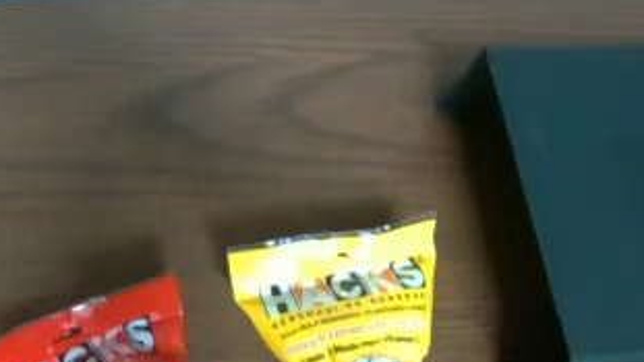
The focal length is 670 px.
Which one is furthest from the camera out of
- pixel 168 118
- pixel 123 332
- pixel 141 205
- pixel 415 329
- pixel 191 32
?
pixel 191 32

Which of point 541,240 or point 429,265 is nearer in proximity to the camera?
point 541,240

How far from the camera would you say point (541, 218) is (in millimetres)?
358

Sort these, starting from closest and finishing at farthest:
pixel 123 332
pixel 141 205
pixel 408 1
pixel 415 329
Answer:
pixel 123 332, pixel 415 329, pixel 141 205, pixel 408 1

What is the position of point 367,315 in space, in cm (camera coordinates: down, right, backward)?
(6.9, 2.2, -34.9)

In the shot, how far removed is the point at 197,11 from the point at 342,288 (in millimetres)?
229

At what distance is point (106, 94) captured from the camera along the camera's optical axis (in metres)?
0.427

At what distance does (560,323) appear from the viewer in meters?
0.337

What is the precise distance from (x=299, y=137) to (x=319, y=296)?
0.126 meters

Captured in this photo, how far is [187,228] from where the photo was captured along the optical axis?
1.315ft

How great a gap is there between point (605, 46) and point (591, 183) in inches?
3.65

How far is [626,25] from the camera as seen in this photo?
54.0 cm

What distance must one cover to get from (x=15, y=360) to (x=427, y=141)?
289 millimetres

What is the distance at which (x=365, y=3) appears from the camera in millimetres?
500

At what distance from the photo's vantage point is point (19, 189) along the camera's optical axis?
388 millimetres

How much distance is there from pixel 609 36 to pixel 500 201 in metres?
0.173

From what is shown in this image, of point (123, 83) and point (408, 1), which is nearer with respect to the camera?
point (123, 83)

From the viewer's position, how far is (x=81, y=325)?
32.1 centimetres

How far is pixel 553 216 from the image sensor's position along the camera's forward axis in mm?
360

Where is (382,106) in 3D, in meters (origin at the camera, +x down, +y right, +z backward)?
(-0.050, 0.038, -0.466)

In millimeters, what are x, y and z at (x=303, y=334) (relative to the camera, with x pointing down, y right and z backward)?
(78, -10, -340)
